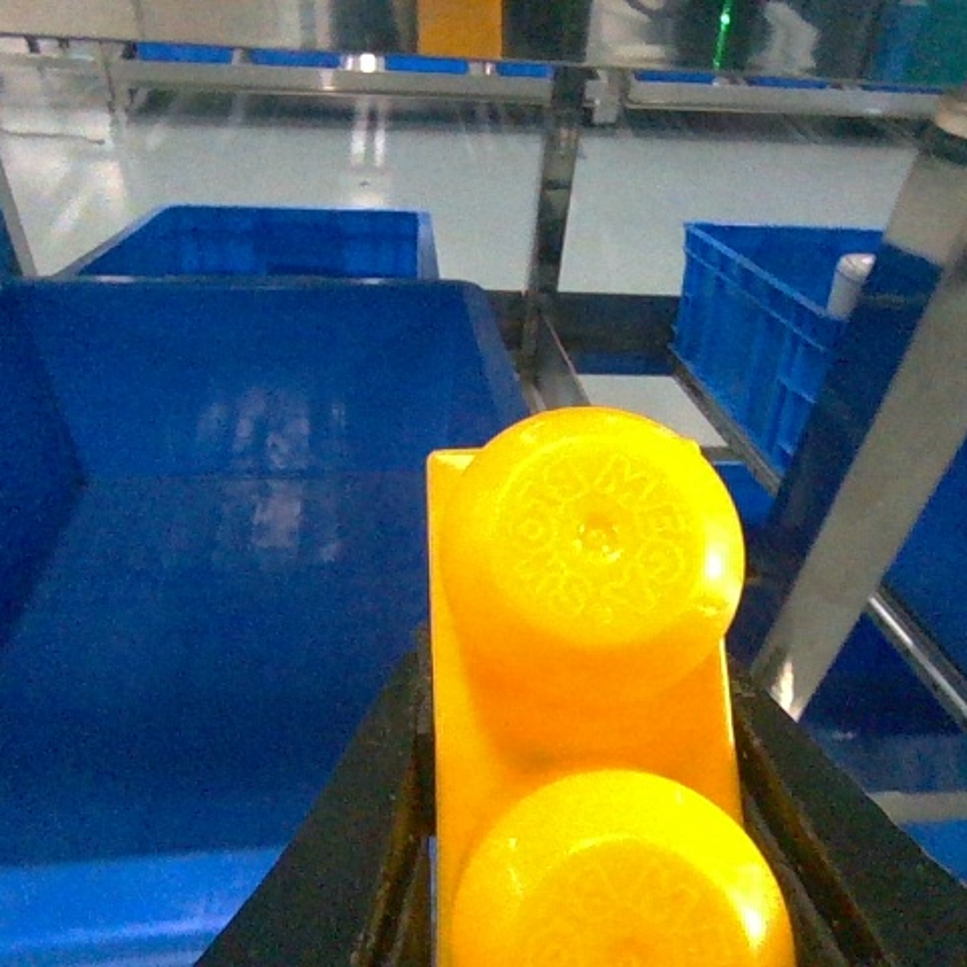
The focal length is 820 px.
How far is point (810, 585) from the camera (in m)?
0.336
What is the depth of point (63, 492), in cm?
63.0
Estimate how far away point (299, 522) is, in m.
0.640
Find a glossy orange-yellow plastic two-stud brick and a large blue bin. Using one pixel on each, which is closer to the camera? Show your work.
Glossy orange-yellow plastic two-stud brick: at (595, 847), depth: about 6.4 cm
Large blue bin: at (182, 240), depth: about 99.7 cm
Compare the depths: 6.4 < 99.7
Answer: glossy orange-yellow plastic two-stud brick
